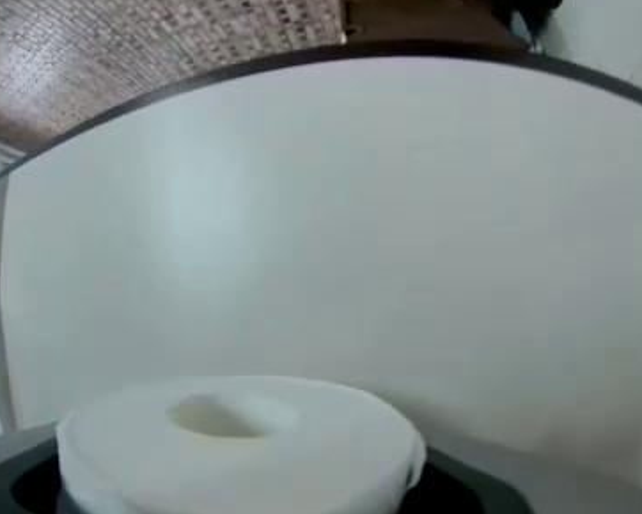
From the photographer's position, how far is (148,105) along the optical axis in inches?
6.12

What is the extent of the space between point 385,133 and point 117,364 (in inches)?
8.82

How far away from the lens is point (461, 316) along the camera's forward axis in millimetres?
118

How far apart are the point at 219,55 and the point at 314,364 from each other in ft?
7.734

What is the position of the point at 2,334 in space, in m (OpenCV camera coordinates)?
(-0.428, 0.097, 0.189)

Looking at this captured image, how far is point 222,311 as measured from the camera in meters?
0.135

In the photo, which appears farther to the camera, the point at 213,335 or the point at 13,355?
the point at 13,355

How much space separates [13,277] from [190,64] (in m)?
2.263

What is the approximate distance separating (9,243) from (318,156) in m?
0.386

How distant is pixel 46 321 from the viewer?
0.166m

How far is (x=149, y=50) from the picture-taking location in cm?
146.5

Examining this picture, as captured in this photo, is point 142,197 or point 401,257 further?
point 142,197

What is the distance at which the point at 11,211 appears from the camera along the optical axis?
195mm

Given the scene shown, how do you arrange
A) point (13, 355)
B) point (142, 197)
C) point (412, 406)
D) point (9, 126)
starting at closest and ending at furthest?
point (412, 406) < point (142, 197) < point (13, 355) < point (9, 126)

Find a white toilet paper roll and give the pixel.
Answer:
(238, 458)

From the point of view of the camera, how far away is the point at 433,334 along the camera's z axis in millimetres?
119

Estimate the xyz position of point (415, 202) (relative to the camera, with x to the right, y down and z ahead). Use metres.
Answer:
(0.043, -0.024, 0.124)

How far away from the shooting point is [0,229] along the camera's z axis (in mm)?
201
